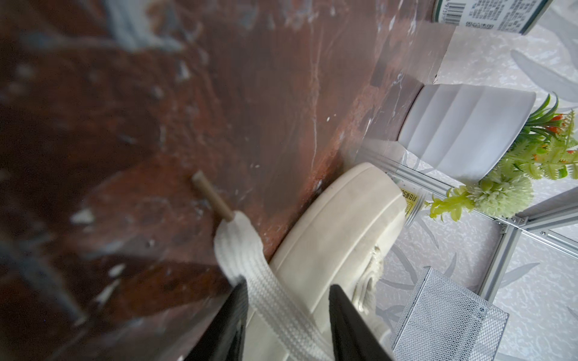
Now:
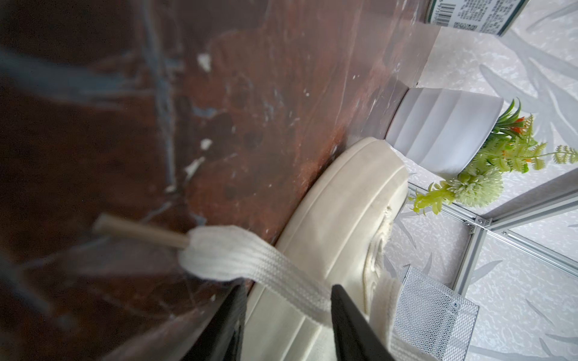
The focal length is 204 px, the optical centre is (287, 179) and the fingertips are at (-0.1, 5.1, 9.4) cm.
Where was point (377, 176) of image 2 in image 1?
[364, 214]
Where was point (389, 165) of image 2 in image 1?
[380, 199]
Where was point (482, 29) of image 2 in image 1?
[500, 28]
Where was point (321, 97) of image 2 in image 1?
[280, 157]
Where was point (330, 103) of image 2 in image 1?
[298, 154]
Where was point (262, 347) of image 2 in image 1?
out of view
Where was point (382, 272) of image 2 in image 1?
[370, 311]
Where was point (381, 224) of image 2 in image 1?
[368, 265]
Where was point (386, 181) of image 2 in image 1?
[373, 220]
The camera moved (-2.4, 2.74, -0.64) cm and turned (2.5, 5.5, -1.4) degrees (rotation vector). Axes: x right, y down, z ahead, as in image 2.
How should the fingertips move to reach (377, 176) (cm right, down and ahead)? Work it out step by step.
Match in image 1: (364, 214)
Lens distortion: small
Without the rotation = (364, 214) rotated by (-2.5, -5.5, 1.4) degrees = (342, 224)
Shift in y = 224 - 176 = 48 px
Pixels from centre = 224 - 179 = 45 px
Depth = (focal length · move down - pixels from centre · move ahead) / shift = (204 · 2.74 - 45 · (-0.64)) / 48 = (558.96 - (-28.8)) / 48 = 587.76 / 48 = 12.2 cm
Right of the camera = (x - centre x) · depth / focal length = (377 - 287) · 12.2 / 204 = 5.4 cm
Down from the camera = (y - centre y) · depth / focal length = (176 - 179) · 12.2 / 204 = -0.2 cm
Offset = (right, down, depth) - fingertips = (5.4, -0.2, 12.2) - (-0.1, 5.1, 9.4) = (5.5, -5.3, 2.8) cm
Would closing now pinch that exact spot? no
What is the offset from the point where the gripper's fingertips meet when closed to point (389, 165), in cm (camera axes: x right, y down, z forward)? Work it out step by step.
Match in image 1: (380, 199)
Lens distortion: small
Without the rotation = (380, 199) rotated by (-2.5, -5.5, 1.4) degrees = (357, 209)
Shift in y = 209 - 165 = 44 px
Pixels from centre = 209 - 179 = 30 px
Depth = (focal length · move down - pixels from centre · move ahead) / shift = (204 · 2.74 - 30 · (-0.64)) / 44 = (558.96 - (-19.2)) / 44 = 578.16 / 44 = 13.1 cm
Right of the camera = (x - centre x) · depth / focal length = (389 - 287) · 13.1 / 204 = 6.5 cm
Down from the camera = (y - centre y) · depth / focal length = (165 - 179) · 13.1 / 204 = -0.9 cm
Offset = (right, down, depth) - fingertips = (6.5, -0.9, 13.1) - (-0.1, 5.1, 9.4) = (6.6, -6.0, 3.7) cm
Would closing now pinch that exact spot? no
